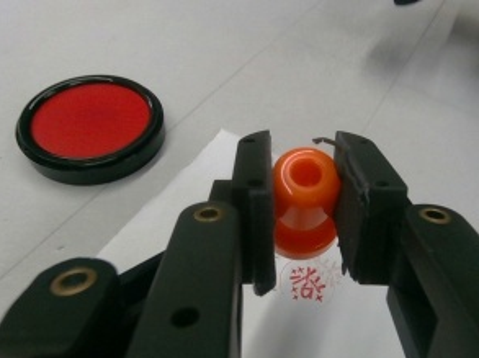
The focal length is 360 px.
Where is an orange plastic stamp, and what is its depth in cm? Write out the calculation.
Location: (304, 174)
Edges: (306, 147), (306, 257)
Apparent span = 257 − 147 = 110 px
True span ≈ 3.2 cm
Distance from the camera = focal length × true span ÷ apparent span = 360 × 3.2 ÷ 110 = 10.5 cm
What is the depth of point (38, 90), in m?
0.201
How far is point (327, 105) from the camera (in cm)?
22.5
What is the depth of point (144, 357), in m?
0.043
